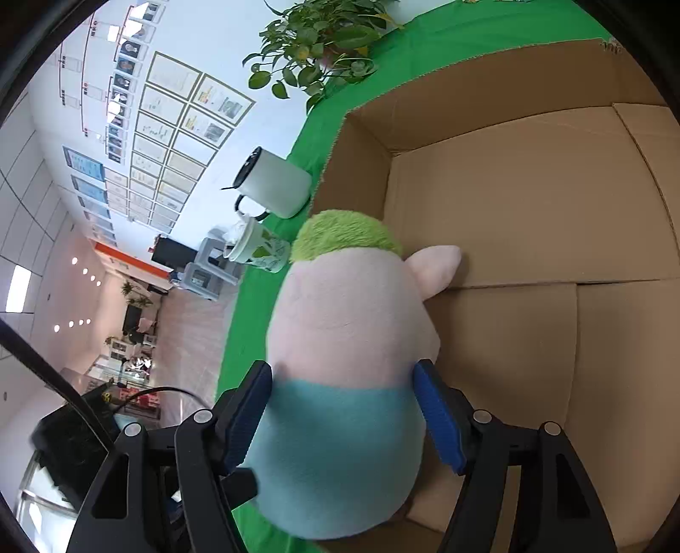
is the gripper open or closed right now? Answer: it's partly open, with its fingers spread around a plush toy.
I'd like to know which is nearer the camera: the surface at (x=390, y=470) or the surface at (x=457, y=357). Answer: surface at (x=390, y=470)
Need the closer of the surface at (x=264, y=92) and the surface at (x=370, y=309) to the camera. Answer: surface at (x=370, y=309)
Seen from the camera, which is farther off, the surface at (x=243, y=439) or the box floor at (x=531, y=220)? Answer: box floor at (x=531, y=220)
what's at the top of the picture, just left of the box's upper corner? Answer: it's a leafy green plant.
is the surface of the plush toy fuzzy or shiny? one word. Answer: fuzzy
